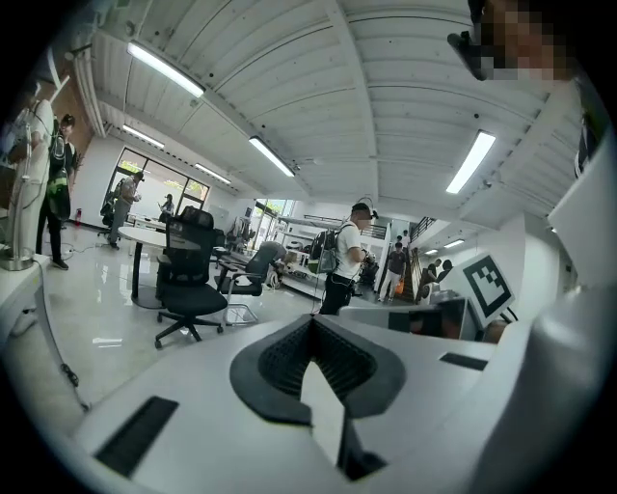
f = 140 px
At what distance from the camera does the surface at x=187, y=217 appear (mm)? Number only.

1102

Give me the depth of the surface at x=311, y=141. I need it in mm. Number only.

2154

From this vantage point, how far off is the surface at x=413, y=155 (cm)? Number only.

173.6

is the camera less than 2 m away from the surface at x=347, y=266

Yes.

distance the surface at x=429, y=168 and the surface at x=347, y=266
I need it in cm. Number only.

226.4

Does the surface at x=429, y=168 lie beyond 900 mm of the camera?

Yes.

